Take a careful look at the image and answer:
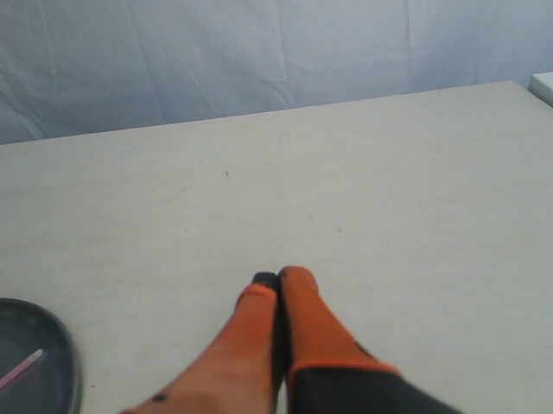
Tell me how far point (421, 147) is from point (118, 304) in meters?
0.360

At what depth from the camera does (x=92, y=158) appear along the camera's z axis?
1.825 ft

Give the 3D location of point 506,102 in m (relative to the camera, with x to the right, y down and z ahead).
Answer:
(0.307, -0.114, 0.571)

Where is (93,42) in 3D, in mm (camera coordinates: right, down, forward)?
(-270, -217, 639)

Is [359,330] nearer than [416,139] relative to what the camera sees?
Yes

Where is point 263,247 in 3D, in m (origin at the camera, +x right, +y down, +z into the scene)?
(-0.011, 0.054, 0.387)

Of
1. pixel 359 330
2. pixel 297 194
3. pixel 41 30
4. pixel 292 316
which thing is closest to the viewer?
pixel 292 316

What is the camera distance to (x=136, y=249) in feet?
1.326

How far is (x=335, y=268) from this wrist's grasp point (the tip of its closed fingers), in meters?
0.241

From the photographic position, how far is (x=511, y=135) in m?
0.497

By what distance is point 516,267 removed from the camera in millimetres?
336

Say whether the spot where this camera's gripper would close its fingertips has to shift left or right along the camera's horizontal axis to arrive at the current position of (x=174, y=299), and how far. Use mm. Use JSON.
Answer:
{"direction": "left", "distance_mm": 84}

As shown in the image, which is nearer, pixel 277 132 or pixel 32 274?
pixel 32 274

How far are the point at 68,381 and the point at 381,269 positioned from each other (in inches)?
9.52

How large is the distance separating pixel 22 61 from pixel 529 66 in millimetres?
789

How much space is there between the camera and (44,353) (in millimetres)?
315

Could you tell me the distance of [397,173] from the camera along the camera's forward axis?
458 millimetres

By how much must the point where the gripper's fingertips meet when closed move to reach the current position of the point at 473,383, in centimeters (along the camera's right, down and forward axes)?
(12.0, 8.7, 14.5)

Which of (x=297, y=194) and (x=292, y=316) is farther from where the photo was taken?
(x=297, y=194)

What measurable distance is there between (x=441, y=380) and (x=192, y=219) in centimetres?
26.5

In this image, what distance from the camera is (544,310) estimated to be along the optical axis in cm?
30.2

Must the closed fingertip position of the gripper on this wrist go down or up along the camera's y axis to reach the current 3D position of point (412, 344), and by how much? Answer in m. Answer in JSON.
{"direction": "down", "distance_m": 0.072}

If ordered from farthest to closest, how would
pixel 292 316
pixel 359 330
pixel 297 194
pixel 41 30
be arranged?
pixel 41 30 > pixel 297 194 > pixel 359 330 > pixel 292 316

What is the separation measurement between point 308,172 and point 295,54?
261 mm

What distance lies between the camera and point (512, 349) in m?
0.280

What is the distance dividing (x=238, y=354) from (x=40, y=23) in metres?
0.694

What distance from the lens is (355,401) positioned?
0.062 meters
